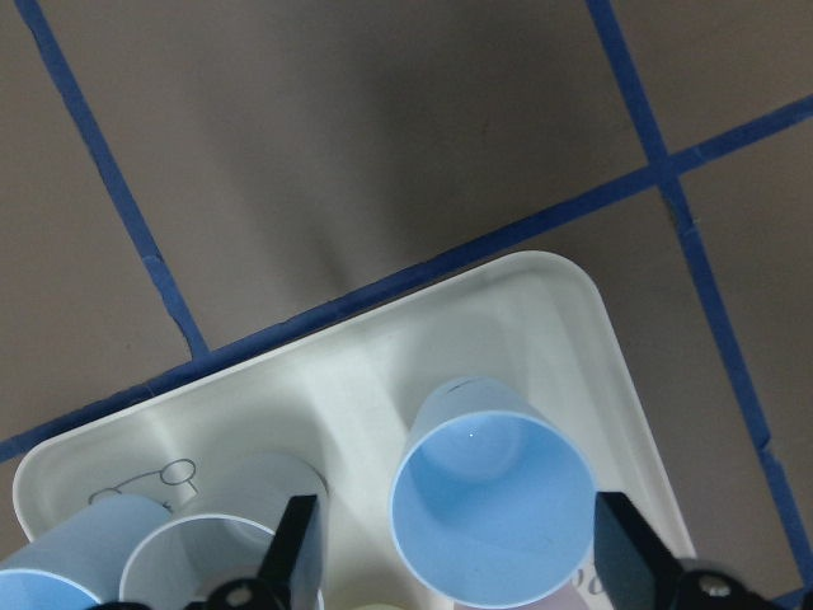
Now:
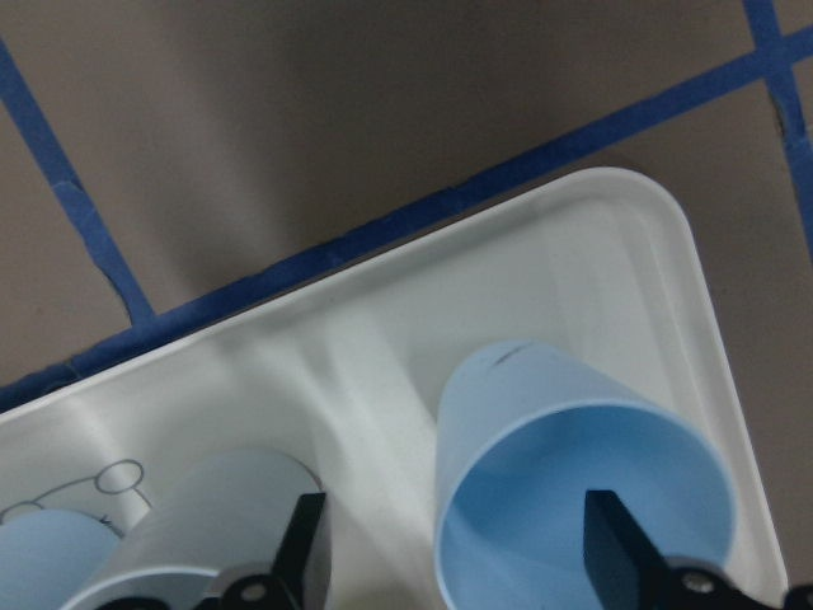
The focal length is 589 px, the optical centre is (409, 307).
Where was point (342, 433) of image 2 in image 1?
[342, 444]
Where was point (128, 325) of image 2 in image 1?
[190, 358]
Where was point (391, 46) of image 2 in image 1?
[381, 165]
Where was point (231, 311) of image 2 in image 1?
[263, 350]
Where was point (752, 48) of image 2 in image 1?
[646, 164]
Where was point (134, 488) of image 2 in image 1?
[188, 481]
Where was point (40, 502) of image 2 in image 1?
[119, 489]
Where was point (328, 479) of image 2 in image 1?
[332, 480]
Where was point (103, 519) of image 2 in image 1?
[165, 504]
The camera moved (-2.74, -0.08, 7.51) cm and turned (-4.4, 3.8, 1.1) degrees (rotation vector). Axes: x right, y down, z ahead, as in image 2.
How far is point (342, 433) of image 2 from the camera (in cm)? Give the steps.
Same point in image 1: (342, 444)
Lens distortion: small
Without the rotation = (342, 444) rotated by (4.4, -3.8, -1.1) degrees = (306, 400)
Parallax in x = 306 - 342 = -36 px
Pixels from centre = 306 - 409 = -103 px
Depth = (focal length * move right - pixels from centre * move ahead) / parallax = (589 * (-2.74) - (-103) * 7.51) / (-36) = (-1613.86 - (-773.53)) / (-36) = -840.33 / (-36) = 23.3 cm
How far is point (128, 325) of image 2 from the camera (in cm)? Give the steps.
Same point in image 1: (190, 358)
Lens distortion: small
Without the rotation = (190, 358) rotated by (4.4, -3.8, -1.1) degrees = (146, 318)
Parallax in x = 146 - 128 = 18 px
Pixels from centre = 146 - 409 = -263 px
Depth = (focal length * move right - pixels from centre * move ahead) / parallax = (589 * (-2.74) - (-263) * 7.51) / 18 = (-1613.86 - (-1975.13)) / 18 = 361.27 / 18 = 20.1 cm
